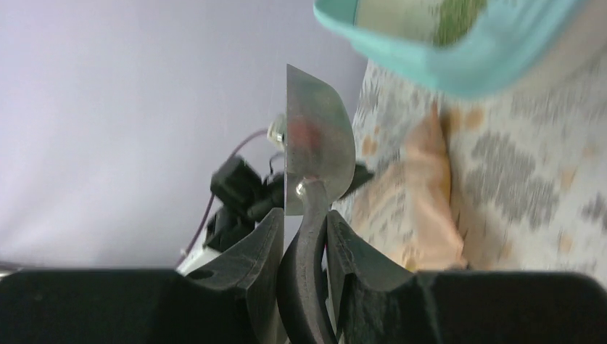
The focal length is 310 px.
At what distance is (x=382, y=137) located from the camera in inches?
25.06

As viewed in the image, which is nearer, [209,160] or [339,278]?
[339,278]

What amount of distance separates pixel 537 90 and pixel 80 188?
965 millimetres

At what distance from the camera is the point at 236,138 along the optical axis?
818 millimetres

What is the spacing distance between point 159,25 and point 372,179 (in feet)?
1.893

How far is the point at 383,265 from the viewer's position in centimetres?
7.8

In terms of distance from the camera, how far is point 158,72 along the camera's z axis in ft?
2.403

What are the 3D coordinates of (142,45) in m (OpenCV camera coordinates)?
(-0.362, -0.284, 0.705)

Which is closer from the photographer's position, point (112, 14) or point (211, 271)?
point (211, 271)

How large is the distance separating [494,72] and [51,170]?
3.121 feet

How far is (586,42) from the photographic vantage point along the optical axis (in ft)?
0.763

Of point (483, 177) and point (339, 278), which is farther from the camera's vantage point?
point (483, 177)

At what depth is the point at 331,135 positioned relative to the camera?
17.4cm

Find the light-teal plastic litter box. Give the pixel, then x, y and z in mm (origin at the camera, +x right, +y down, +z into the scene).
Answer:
(460, 80), at (143, -83, 283)

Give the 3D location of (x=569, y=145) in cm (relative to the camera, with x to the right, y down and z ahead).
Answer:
(24.1, -2.4, 27.9)

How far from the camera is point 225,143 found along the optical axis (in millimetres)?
818

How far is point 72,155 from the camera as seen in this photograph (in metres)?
0.777

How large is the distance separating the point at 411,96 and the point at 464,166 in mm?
193
